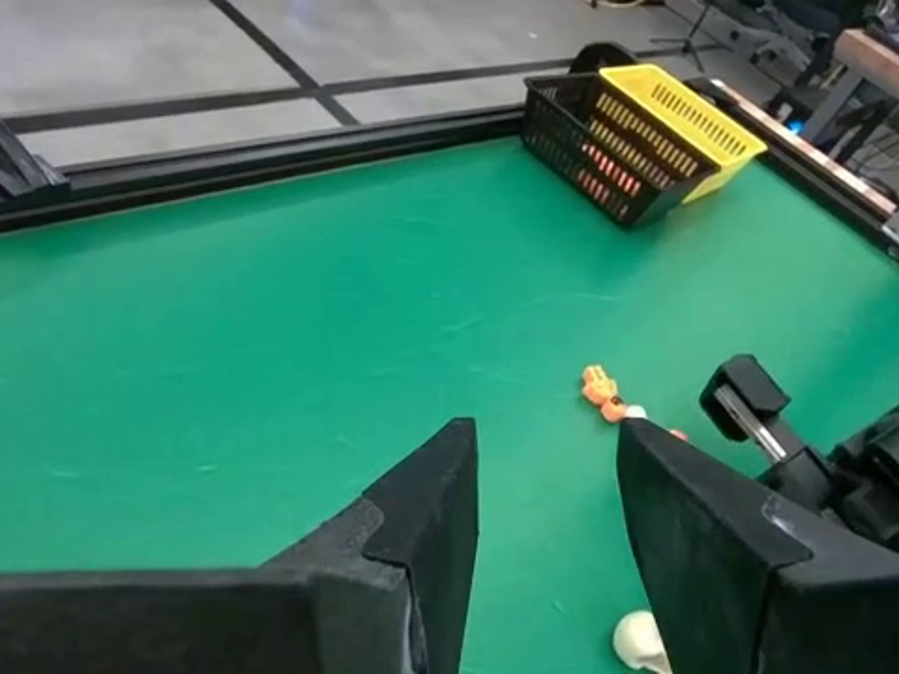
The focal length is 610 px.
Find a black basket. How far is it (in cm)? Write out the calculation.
Location: (592, 148)
Edges: (529, 79), (677, 203)
Size in the image = √((677 − 529)² + (203 − 79)²) = 193 px
True size ≈ 15.8 cm
Depth = focal length × true size / size in the image = 610 × 15.8 / 193 = 49.9 cm
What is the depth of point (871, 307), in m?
0.560
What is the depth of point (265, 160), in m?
0.369
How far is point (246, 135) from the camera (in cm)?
164.2
